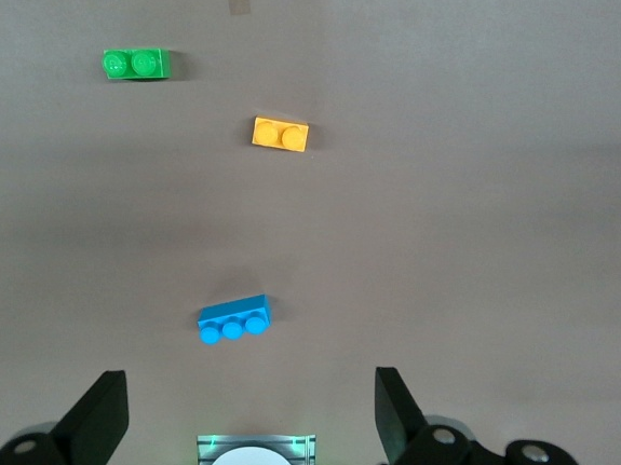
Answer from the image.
State whether the green two-stud brick appears left or right of the gripper.
Confirmed: left.

am i left of the yellow block
True or false?
true

Could you estimate how far the yellow block is from the camera in millimetres? A rough figure will do.
Its depth is about 480 millimeters.

At what distance from the camera does the green two-stud brick appear in millimetres? A rough figure will do.
About 448 millimeters from the camera.

